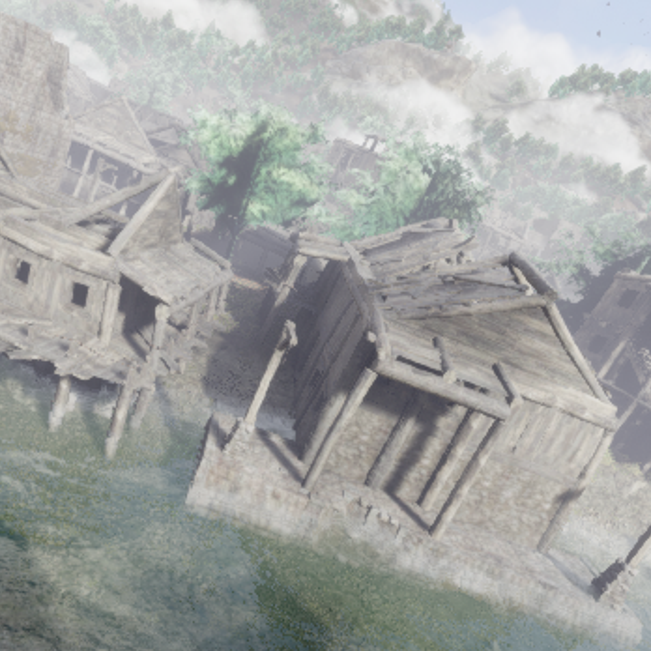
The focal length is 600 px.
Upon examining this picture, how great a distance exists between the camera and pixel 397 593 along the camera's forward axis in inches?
716

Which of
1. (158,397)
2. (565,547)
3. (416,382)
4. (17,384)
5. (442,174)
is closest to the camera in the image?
(416,382)

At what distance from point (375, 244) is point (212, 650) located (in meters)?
23.7

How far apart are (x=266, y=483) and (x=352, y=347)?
19.5ft

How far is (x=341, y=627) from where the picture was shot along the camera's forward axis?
51.2ft

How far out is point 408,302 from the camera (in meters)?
21.2

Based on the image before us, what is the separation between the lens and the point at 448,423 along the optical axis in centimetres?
2177

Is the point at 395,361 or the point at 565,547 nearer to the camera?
the point at 395,361

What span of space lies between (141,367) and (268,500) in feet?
22.1

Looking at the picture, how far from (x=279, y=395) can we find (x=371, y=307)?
27.5ft

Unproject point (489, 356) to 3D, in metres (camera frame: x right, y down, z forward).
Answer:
(5.35, 1.20, 21.42)

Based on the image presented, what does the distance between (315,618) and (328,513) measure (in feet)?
13.6

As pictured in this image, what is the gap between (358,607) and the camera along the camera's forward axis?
1680 cm

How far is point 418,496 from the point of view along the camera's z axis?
73.2 ft

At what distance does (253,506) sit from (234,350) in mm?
12277

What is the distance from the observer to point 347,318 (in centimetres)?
2445

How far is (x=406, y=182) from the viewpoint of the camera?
1571 inches

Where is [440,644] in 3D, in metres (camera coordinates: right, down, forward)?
(3.22, 9.13, 16.75)

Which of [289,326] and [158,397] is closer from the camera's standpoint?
[289,326]

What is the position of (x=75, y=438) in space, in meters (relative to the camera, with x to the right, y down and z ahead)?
(-8.50, 3.85, 18.98)

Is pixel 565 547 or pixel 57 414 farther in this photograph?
pixel 565 547

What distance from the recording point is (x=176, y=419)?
22771mm

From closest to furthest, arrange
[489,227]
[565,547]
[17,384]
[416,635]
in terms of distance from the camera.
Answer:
[416,635] → [17,384] → [565,547] → [489,227]
